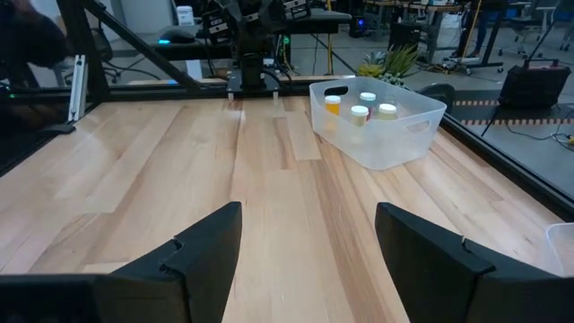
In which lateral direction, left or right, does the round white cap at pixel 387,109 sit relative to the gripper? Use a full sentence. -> For alignment with the round white cap at pixel 387,109, the direction of travel is right.
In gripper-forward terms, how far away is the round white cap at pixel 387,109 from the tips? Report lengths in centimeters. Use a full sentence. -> Only counting the approach direction, the round white cap at pixel 387,109 is forward of the fingertip plane by 36.1 centimeters.
